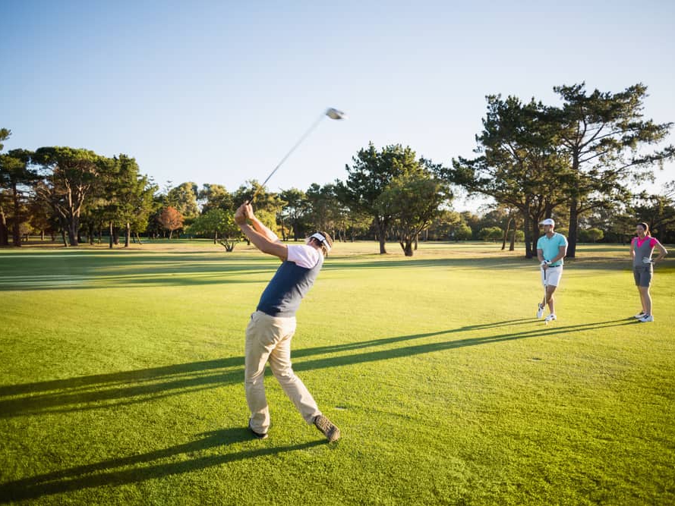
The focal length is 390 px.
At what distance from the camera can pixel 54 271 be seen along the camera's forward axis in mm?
22648

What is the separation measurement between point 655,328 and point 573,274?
53.4 ft

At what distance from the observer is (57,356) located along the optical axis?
689 cm

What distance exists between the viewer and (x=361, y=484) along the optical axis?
10.8 ft

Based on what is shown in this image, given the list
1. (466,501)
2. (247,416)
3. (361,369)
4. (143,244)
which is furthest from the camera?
(143,244)

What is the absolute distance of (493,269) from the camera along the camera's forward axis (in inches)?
1063

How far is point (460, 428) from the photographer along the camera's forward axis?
164 inches

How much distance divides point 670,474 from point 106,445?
529cm

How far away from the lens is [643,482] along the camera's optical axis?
10.5 feet

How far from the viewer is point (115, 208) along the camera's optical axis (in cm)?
5794

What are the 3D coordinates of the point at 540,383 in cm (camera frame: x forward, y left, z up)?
(543, -291, -186)

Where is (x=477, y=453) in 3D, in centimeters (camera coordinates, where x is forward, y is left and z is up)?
(370, -136, -193)

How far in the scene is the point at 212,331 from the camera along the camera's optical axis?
339 inches

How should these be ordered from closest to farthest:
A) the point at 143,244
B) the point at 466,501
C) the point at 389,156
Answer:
the point at 466,501
the point at 389,156
the point at 143,244

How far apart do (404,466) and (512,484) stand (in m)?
0.93

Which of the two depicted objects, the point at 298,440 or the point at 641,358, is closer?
the point at 298,440

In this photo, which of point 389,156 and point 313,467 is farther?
point 389,156

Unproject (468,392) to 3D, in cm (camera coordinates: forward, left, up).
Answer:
(515, -176, -187)

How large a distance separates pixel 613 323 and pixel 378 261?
27.6 meters

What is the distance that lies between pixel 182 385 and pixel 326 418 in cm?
243

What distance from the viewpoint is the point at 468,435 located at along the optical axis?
4.03 meters

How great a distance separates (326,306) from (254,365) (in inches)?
302

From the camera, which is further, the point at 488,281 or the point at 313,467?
the point at 488,281
